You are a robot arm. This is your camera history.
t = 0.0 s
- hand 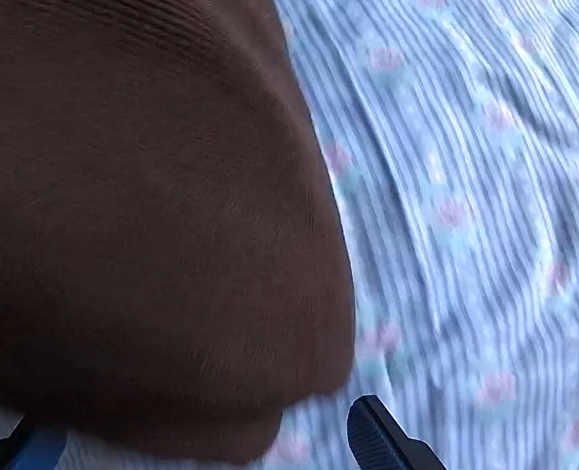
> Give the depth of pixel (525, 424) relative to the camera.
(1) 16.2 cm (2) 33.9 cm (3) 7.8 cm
(1) 16.2 cm
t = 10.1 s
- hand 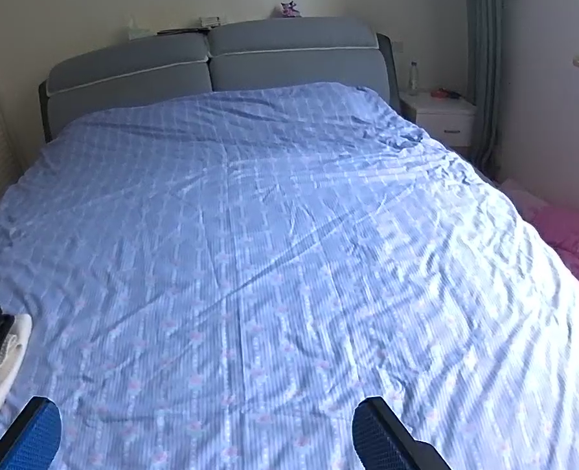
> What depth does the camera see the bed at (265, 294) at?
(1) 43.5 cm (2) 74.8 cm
(2) 74.8 cm
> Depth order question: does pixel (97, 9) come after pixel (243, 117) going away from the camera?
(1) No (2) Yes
(2) Yes
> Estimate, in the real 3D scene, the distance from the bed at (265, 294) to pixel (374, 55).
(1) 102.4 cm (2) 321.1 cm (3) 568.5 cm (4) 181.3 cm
(4) 181.3 cm
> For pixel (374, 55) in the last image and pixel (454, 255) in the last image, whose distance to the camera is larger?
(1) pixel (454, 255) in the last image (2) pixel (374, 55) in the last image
(2) pixel (374, 55) in the last image
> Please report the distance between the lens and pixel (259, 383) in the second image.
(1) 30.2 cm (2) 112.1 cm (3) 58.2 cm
(3) 58.2 cm
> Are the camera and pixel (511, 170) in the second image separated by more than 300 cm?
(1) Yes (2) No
(2) No
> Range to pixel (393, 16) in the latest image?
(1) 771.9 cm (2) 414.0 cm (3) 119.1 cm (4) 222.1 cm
(4) 222.1 cm
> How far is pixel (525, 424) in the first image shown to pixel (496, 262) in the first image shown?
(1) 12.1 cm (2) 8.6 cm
(2) 8.6 cm
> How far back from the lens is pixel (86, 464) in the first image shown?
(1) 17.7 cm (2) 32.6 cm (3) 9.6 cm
(1) 17.7 cm
